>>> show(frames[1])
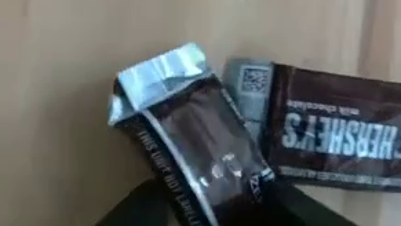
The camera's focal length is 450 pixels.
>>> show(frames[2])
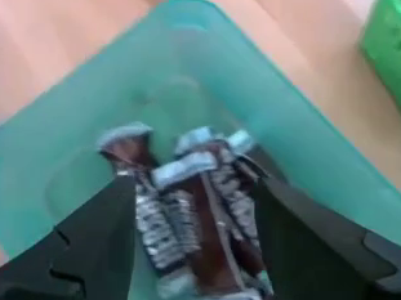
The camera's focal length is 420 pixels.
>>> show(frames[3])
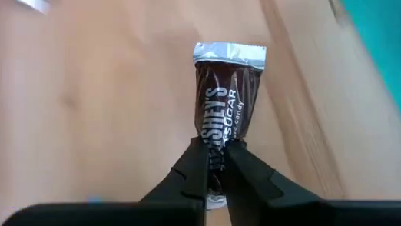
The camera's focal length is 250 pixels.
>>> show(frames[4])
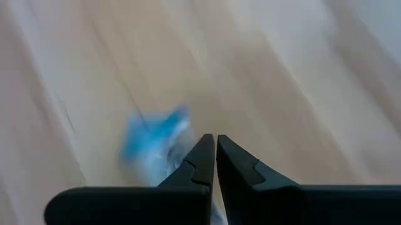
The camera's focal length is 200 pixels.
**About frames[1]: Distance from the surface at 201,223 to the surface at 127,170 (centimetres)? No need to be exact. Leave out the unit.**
2

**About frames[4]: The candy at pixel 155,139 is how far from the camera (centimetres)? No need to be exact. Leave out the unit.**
12

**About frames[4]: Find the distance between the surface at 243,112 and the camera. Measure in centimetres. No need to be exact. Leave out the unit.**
12

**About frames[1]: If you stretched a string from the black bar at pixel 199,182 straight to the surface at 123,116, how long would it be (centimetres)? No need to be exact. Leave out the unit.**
2

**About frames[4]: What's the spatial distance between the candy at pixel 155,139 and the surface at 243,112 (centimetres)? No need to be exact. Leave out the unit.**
5

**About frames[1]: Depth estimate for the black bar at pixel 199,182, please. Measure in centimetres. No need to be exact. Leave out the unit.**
8

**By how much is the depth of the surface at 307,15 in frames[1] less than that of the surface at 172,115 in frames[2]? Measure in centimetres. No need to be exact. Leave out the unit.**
12

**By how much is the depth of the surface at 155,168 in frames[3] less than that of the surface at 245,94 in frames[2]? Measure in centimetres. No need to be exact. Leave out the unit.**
6

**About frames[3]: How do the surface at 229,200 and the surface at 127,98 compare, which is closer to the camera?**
surface at 229,200

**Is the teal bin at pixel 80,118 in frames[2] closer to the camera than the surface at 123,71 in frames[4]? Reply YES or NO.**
NO

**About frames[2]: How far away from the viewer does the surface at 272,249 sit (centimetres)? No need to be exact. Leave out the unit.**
10

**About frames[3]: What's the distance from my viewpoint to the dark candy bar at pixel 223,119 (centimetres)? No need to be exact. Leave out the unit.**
10

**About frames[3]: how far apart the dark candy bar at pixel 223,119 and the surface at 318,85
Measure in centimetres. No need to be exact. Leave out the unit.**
8

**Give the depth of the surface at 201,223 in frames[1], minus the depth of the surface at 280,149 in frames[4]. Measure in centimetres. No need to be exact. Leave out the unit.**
-3

